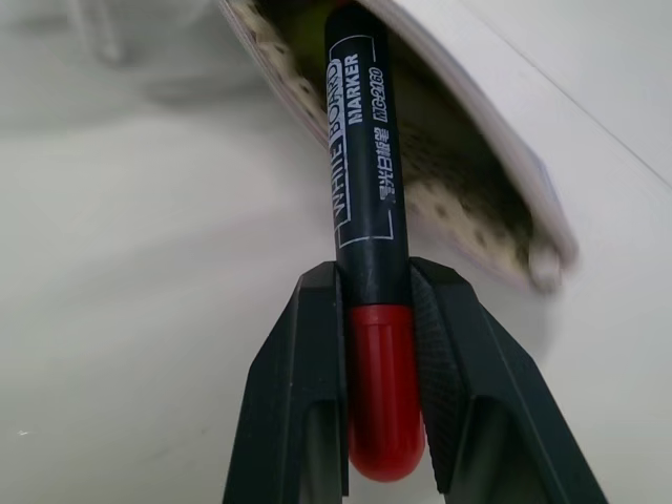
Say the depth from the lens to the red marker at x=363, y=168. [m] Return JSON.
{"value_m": 0.099}
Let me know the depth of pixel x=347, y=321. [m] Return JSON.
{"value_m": 0.086}
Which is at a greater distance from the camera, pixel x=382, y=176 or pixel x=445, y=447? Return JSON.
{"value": "pixel x=382, y=176"}
